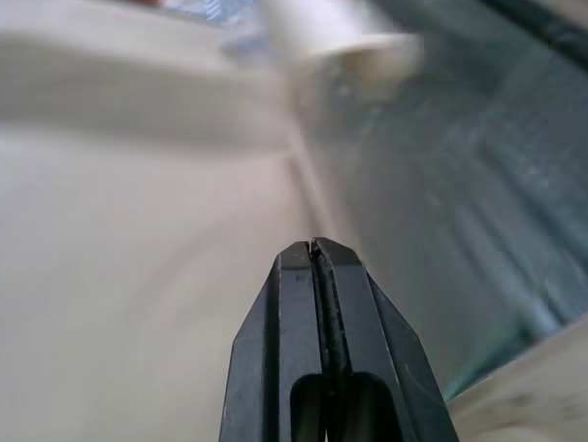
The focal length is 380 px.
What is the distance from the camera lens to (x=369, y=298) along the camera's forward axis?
7.0 centimetres

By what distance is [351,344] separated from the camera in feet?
0.20

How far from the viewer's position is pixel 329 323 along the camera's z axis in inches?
2.63

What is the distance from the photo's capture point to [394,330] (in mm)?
66

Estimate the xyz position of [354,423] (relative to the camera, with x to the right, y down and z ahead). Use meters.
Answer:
(0.010, 0.033, 0.062)

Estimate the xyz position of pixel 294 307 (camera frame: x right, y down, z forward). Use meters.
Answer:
(0.000, 0.015, 0.067)

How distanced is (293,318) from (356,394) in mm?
16

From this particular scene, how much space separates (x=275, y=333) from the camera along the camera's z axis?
0.211ft

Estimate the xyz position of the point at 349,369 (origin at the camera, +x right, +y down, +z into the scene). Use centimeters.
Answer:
(0.9, 2.3, 5.9)

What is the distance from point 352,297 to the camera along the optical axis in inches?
2.72

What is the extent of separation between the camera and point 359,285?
0.07m

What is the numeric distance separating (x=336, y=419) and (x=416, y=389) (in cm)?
1.5

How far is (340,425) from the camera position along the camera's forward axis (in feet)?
0.21

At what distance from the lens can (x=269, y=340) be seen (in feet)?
0.21
